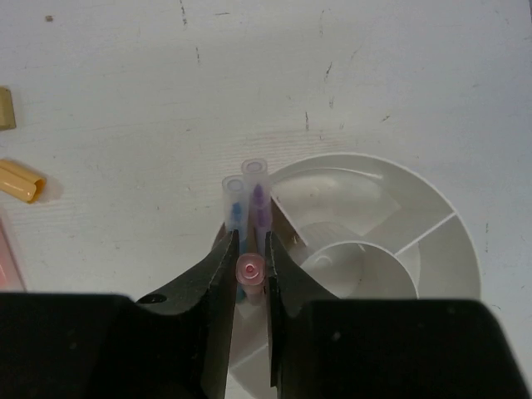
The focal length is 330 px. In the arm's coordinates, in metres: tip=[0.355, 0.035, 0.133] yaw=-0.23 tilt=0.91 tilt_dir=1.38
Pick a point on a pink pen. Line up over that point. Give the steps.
Pink pen: at (250, 270)
Going straight down, the gripper lands at: (254, 238)
Gap right in the picture: about 0.001 m
Gap up in the picture: about -0.011 m
Picture right, in the arm's axes = (cos(yaw), sin(yaw)) = (cos(-0.23), sin(-0.23)) = (0.974, -0.228)
Picture up, in the arm's axes = (-sin(yaw), cos(yaw)) = (0.228, 0.974)
Move = gap right * picture right + gap up * picture up = 0.001 * (0.974, -0.228) + (-0.011) * (0.228, 0.974) = (-0.002, -0.011) m
Target = tip + move = (0.355, 0.035) + (-0.002, -0.011) = (0.353, 0.024) m
Distance to move = sqrt((-0.002)^2 + (-0.011)^2) = 0.011 m
Lined up already (within 0.02 m)? 0.011 < 0.02, so yes
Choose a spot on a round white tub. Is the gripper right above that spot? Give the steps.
Round white tub: at (432, 209)
Going straight down, the gripper lands at: (254, 238)
Gap right in the picture: about 0.100 m
Gap up in the picture: about 0.016 m
Picture right, in the arm's axes = (cos(yaw), sin(yaw)) = (cos(-0.23), sin(-0.23)) = (0.974, -0.228)
Picture up, in the arm's axes = (-sin(yaw), cos(yaw)) = (0.228, 0.974)
Move = gap right * picture right + gap up * picture up = 0.100 * (0.974, -0.228) + 0.016 * (0.228, 0.974) = (0.101, -0.007) m
Target = tip + move = (0.355, 0.035) + (0.101, -0.007) = (0.456, 0.028) m
Distance to move = sqrt(0.101^2 + (-0.007)^2) = 0.101 m
Lined up (within 0.02 m)? 0.101 >= 0.02, so no
